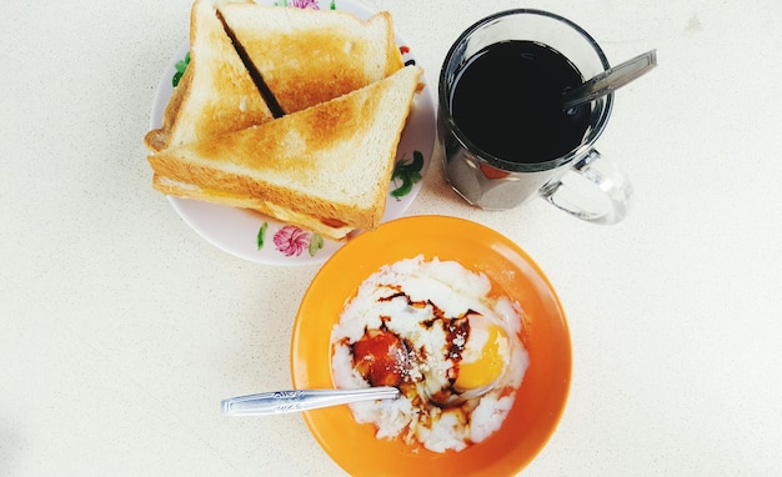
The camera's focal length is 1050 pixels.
The distance from the camera to the clear glass mug is 20.6 in.
Pixel (380, 38) appears at a camera distance of 22.1 in.
The depth of the slice of toast near (302, 161) is 21.7 in.
The real-world distance between the slice of toast near (302, 161) and the clear glass mug near (550, 176) is approximately 5.1 in.
